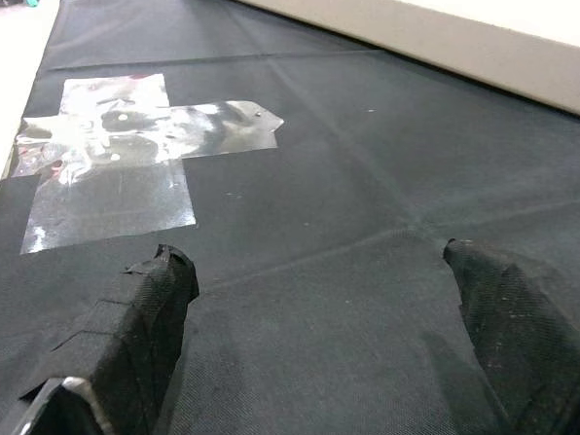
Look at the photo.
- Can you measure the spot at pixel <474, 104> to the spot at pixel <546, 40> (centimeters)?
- I'd say 5.0cm.
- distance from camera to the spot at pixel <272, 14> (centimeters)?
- The camera is 36.3cm from the spot at pixel <272, 14>.
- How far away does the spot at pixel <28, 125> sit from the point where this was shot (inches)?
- 8.2in, roughly.
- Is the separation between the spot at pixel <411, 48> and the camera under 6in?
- no
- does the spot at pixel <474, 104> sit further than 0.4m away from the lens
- no
